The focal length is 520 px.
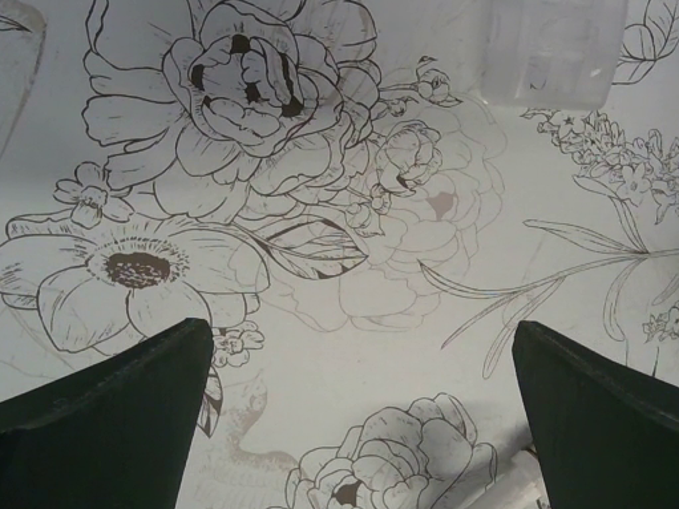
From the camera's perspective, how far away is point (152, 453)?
0.11 m

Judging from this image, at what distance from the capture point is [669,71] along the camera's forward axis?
24.2 centimetres

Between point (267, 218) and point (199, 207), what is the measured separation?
27mm

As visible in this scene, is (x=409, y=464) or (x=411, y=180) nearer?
(x=411, y=180)

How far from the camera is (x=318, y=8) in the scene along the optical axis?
19.6 centimetres

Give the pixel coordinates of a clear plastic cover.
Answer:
[553, 27]

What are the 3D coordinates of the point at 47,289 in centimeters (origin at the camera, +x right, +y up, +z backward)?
(-11.0, -1.3, -20.0)

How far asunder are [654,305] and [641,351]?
2.9 centimetres

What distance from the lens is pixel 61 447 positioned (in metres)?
0.08

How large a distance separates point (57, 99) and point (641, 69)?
0.25 meters

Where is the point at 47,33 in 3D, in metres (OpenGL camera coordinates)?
(-0.096, 0.073, -0.177)

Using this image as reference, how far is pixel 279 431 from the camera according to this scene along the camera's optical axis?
0.797ft

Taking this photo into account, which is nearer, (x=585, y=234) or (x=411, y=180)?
(x=411, y=180)

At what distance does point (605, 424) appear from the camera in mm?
91

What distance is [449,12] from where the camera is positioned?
0.21 metres

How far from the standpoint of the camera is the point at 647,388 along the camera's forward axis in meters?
0.09

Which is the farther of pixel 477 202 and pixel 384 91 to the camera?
pixel 477 202

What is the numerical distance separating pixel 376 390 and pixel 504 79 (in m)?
0.15
